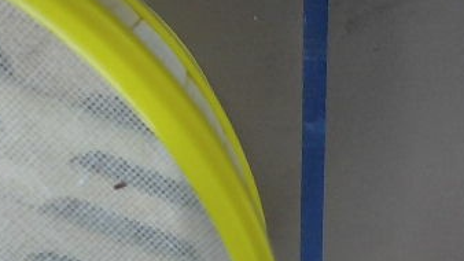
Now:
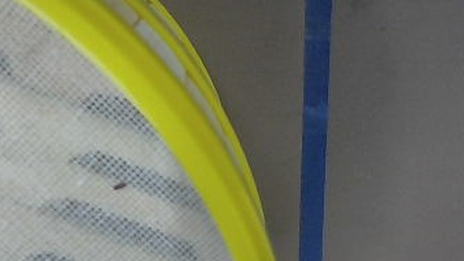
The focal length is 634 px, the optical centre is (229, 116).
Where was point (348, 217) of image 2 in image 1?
[345, 226]
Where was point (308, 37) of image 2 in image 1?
[306, 58]
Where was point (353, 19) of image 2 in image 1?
[347, 41]
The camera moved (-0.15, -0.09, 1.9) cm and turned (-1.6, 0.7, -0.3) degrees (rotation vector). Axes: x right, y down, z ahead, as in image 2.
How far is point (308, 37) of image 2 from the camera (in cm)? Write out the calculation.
In image 1: (306, 58)
Lens distortion: small
Corrected for the turn = (306, 58) rotated by (1.6, -0.7, 0.3) degrees = (299, 41)
Shift in x = 299 − 308 = -9 px, too small to triangulate
Estimated depth ≈ 24.1 cm
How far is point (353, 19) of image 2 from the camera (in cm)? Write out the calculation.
In image 1: (347, 41)
Lens distortion: small
Corrected for the turn = (347, 41) rotated by (1.6, -0.7, 0.3) degrees = (340, 24)
Shift in x = 340 − 353 = -13 px
Pixels from centre = 340 − 229 = 111 px
Depth = (focal length × move right − pixels from centre × move ahead) ÷ shift = (634 × (-0.15) − 111 × 1.9) ÷ (-13) = (-95.1 − 210.9) ÷ (-13) = -306 ÷ (-13) = 23.5 cm
